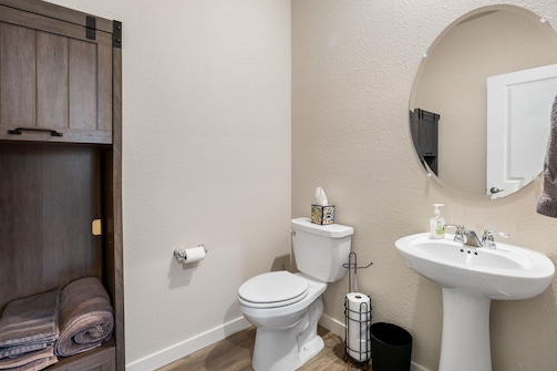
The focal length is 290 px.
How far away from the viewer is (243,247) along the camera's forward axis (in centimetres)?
215

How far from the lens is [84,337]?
1152 mm

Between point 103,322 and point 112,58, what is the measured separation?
1.10 m

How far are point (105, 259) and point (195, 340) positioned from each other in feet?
2.81

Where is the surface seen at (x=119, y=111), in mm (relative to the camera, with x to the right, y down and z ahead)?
(-680, -316, 1168)

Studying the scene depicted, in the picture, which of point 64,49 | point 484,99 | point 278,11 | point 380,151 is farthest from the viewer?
point 278,11

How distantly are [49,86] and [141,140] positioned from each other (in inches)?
24.0

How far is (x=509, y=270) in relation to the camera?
1166mm

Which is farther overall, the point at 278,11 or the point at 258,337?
the point at 278,11

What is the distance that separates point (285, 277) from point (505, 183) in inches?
50.6

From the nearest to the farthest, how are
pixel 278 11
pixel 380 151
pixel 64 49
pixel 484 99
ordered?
pixel 64 49 → pixel 484 99 → pixel 380 151 → pixel 278 11

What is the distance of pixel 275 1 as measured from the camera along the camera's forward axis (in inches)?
87.3

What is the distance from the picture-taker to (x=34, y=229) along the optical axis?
1.29 meters

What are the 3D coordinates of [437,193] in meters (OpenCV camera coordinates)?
(0.86, 0.04, 1.65)

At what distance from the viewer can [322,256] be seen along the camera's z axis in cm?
197

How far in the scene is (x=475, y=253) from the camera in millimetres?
1405

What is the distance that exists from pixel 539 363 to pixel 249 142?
188 cm

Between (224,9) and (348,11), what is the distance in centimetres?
85

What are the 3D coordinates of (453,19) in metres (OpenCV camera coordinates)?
(0.91, -0.87, 1.54)

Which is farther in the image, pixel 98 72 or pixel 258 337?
pixel 258 337

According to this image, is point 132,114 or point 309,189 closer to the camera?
point 132,114

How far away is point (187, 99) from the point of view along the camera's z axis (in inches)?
69.8

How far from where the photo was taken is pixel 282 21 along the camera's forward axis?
229 cm
